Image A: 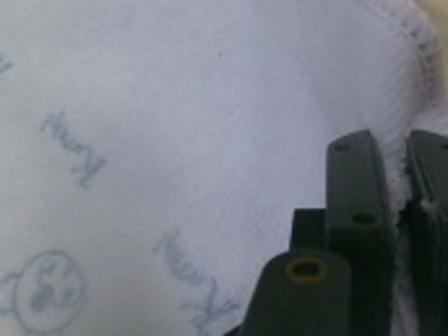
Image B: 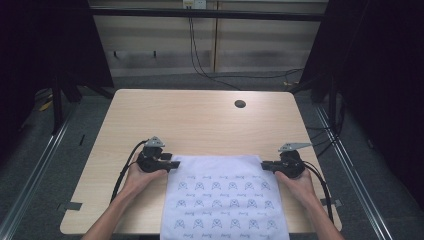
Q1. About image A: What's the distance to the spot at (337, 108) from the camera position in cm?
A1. 12.2 cm

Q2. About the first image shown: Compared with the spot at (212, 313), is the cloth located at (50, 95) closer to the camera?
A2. Nope

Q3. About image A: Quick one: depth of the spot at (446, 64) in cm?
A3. 13.7 cm

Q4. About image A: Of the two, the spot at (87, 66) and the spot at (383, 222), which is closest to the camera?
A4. The spot at (383, 222)

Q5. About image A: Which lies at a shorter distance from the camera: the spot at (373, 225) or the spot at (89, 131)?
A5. The spot at (373, 225)

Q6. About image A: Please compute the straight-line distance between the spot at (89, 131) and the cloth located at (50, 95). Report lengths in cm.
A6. 2.4 cm

